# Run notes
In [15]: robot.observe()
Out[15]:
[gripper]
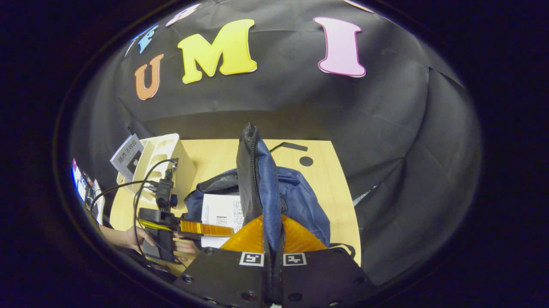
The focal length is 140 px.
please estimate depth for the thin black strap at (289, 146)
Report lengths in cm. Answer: 63.9 cm
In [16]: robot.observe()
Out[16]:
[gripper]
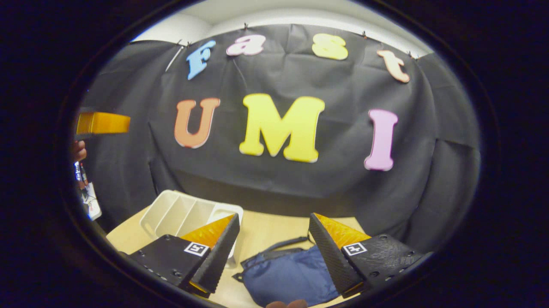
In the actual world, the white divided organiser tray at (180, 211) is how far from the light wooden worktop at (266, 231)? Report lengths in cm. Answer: 38.6 cm
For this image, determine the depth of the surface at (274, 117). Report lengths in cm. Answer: 58.0 cm
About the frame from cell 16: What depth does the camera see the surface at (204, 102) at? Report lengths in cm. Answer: 59.1 cm
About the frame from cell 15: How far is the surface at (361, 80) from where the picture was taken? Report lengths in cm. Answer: 35.4 cm
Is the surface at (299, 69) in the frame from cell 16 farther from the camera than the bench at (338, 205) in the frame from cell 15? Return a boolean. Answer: true
